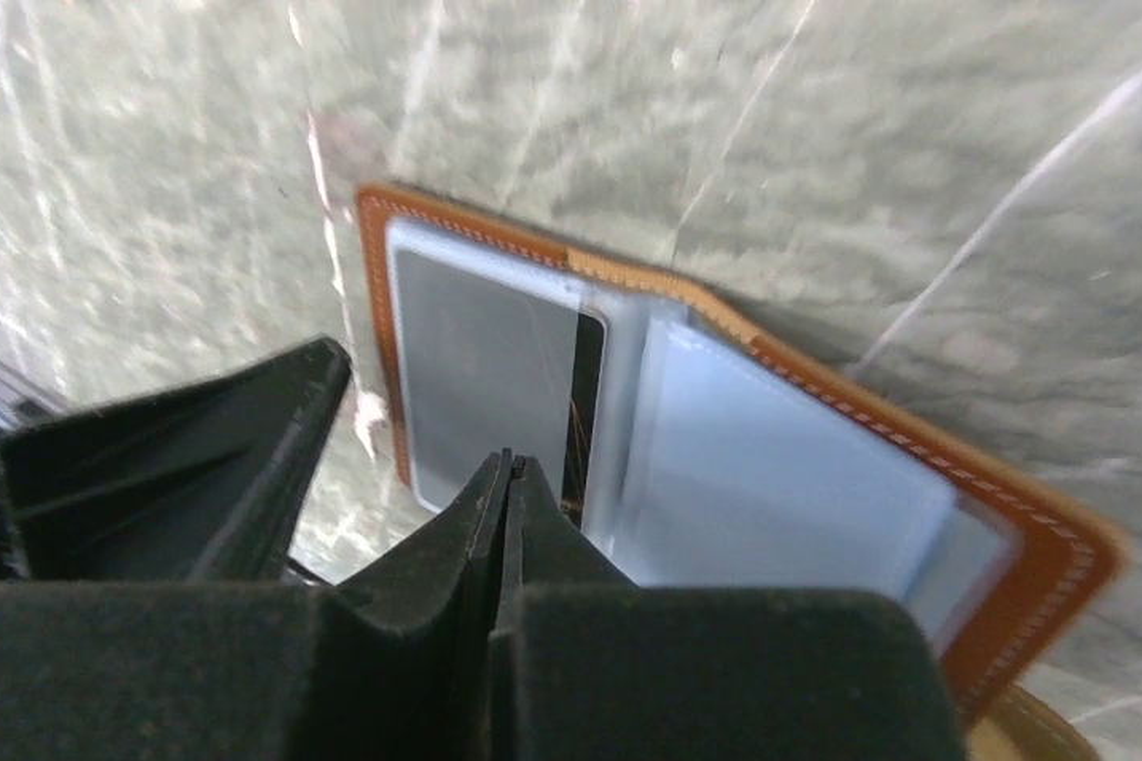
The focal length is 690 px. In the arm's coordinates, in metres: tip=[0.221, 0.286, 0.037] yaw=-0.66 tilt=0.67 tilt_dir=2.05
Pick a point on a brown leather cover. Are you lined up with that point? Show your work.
Brown leather cover: at (1072, 558)
Where the gripper would land if it went straight down: (554, 427)
Offset right in the image: about 0.097 m
Offset up in the image: about 0.014 m (measured parallel to the ground, though from here the point appears below the landing spot)
Image right, in the arm's axes = (cos(yaw), sin(yaw)) = (cos(-0.66), sin(-0.66)) = (0.790, -0.613)
Image up, in the arm's axes = (-sin(yaw), cos(yaw)) = (0.613, 0.790)
Move = offset right * image right + offset up * image up = 0.097 * (0.790, -0.613) + 0.014 * (0.613, 0.790) = (0.085, -0.048) m
Goal = tip + move = (0.221, 0.286) + (0.085, -0.048) = (0.306, 0.238) m
Distance to move = sqrt(0.085^2 + (-0.048)^2) = 0.098 m
Lined up (within 0.02 m)? 0.098 >= 0.02, so no
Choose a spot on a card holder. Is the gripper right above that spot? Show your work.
Card holder: at (771, 481)
Where the gripper would land if it went straight down: (554, 427)
Offset right in the image: about 0.049 m
Offset up in the image: about 0.010 m (measured parallel to the ground, though from here the point appears below the landing spot)
Image right, in the arm's axes = (cos(yaw), sin(yaw)) = (cos(-0.66), sin(-0.66)) = (0.790, -0.613)
Image up, in the arm's axes = (-sin(yaw), cos(yaw)) = (0.613, 0.790)
Move = offset right * image right + offset up * image up = 0.049 * (0.790, -0.613) + 0.010 * (0.613, 0.790) = (0.045, -0.022) m
Goal = tip + move = (0.221, 0.286) + (0.045, -0.022) = (0.266, 0.264) m
Distance to move = sqrt(0.045^2 + (-0.022)^2) = 0.050 m
Lined up (within 0.02 m)? 0.050 >= 0.02, so no
